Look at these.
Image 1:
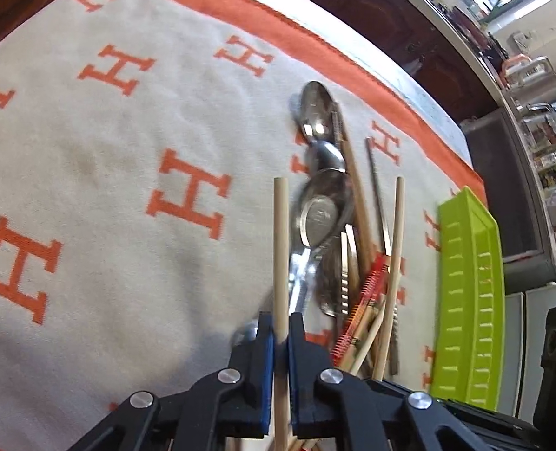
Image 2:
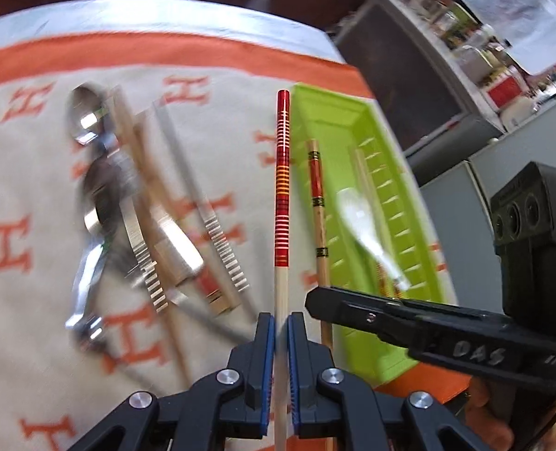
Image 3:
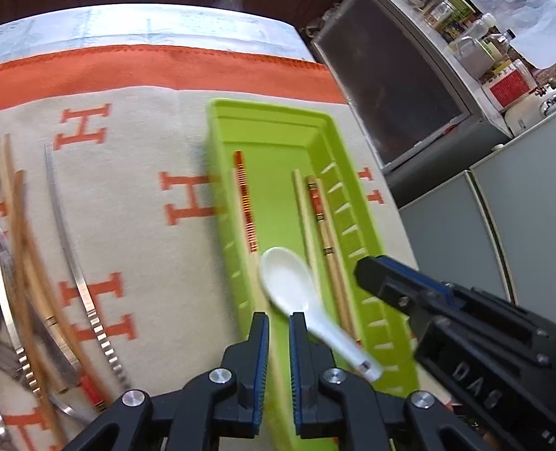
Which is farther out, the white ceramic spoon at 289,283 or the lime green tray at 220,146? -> white ceramic spoon
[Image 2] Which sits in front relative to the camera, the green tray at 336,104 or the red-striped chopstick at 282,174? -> red-striped chopstick
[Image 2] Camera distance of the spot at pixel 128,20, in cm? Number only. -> 27.9
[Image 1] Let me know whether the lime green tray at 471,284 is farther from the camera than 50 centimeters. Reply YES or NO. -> NO
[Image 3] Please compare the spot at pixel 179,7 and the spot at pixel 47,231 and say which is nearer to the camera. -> spot at pixel 47,231
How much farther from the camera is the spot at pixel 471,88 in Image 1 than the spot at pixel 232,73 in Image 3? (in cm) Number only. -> 48.5
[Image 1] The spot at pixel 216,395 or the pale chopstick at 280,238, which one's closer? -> spot at pixel 216,395
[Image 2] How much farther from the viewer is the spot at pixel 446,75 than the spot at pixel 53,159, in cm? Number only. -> 39.4
